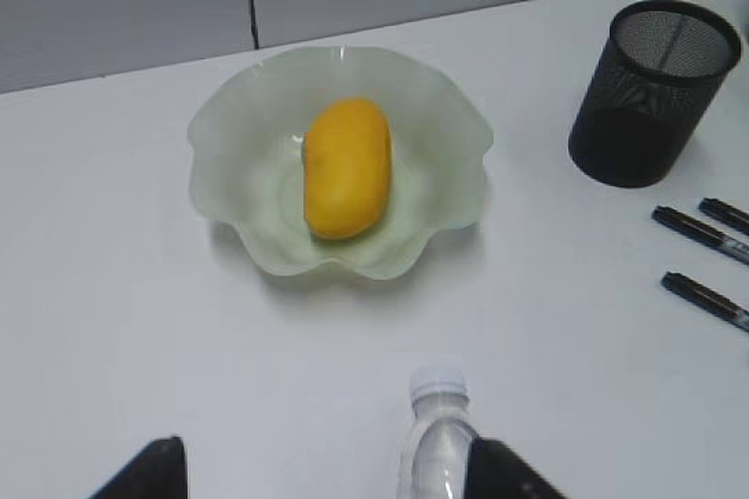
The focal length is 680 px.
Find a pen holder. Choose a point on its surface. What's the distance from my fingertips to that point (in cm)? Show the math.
Where the fingertips would meet: pixel (320, 485), depth ≈ 12.0 cm
Pen holder: pixel (653, 98), depth ≈ 43.7 cm
Ahead = object depth − fingertip depth = 43.7 − 12.0 = 31.7 cm
Right of the fingertips ≈ 21.9 cm
Down from the fingertips ≈ -16.5 cm
Straight-line distance = √(ahead² + right² + down²) = √(31.7² + 21.9² + (-16.5)²) = 41.9 cm
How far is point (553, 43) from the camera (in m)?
0.592
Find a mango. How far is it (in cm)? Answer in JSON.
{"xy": [346, 164], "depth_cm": 45.7}
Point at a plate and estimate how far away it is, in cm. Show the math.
Pixel: (224, 153)
Opposite edges: (193, 156), (484, 168)
Apparent size = √((484 − 193)² + (168 − 156)²) = 291 px
True size ≈ 19.8 cm
Depth = focal length × true size / apparent size = 680 × 19.8 / 291 = 46.3 cm
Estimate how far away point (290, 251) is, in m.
0.481
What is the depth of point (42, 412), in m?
0.429
